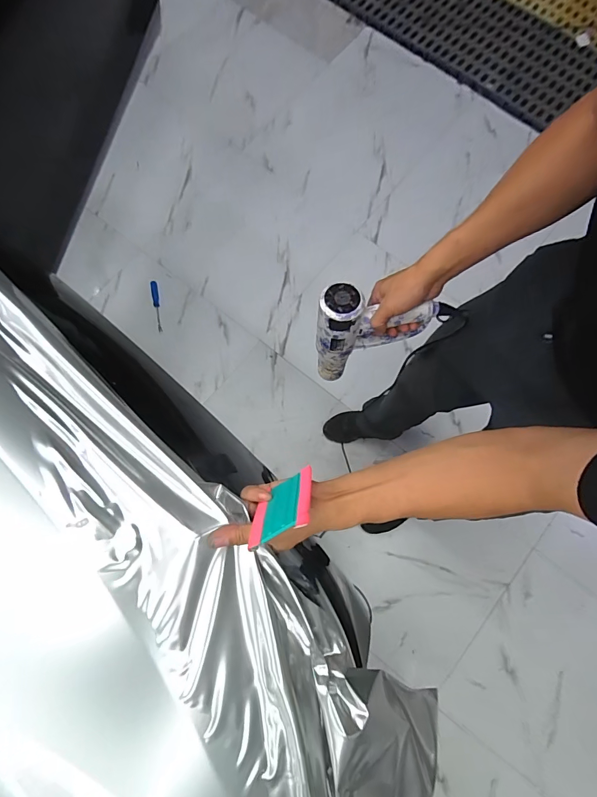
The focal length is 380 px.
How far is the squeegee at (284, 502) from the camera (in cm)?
41.2
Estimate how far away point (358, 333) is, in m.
0.660
